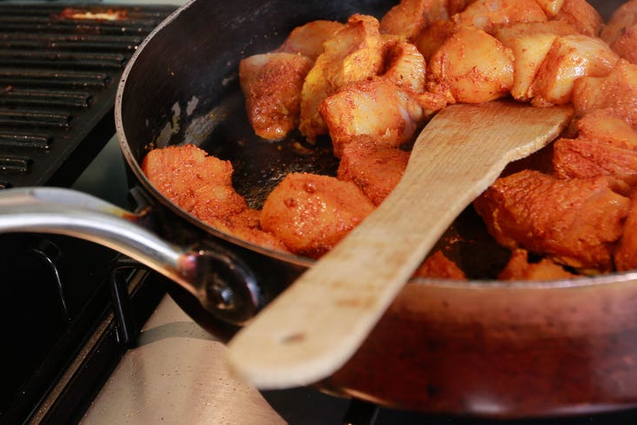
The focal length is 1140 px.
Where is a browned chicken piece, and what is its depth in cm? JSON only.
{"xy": [555, 217], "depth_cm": 41.0}
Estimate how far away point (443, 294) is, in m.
0.324
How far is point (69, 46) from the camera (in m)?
0.574
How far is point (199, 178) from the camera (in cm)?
44.4
